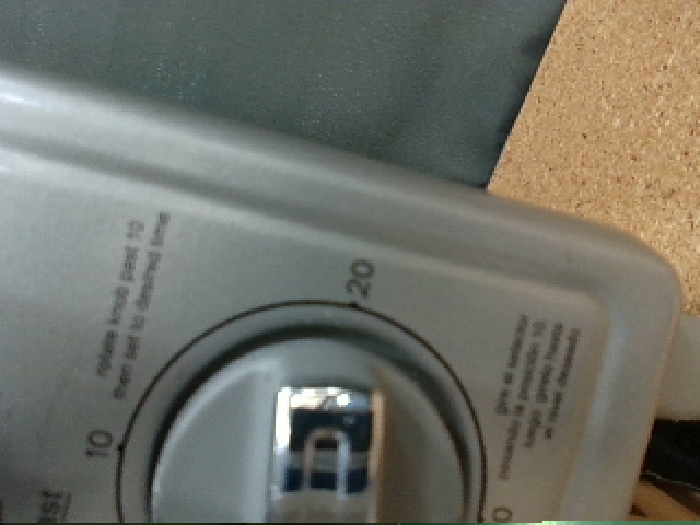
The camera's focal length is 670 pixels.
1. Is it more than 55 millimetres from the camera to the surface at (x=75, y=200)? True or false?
true
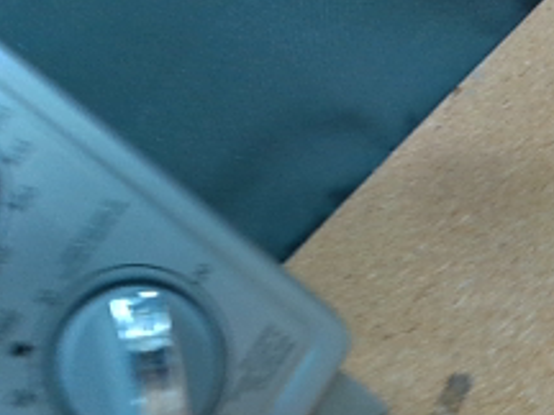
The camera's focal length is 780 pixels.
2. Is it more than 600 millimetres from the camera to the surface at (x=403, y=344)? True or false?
false
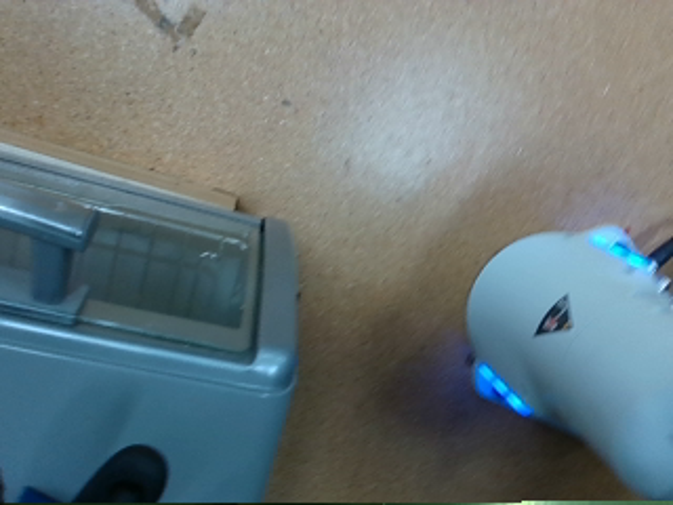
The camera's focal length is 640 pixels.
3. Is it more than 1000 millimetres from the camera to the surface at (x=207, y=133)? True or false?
false
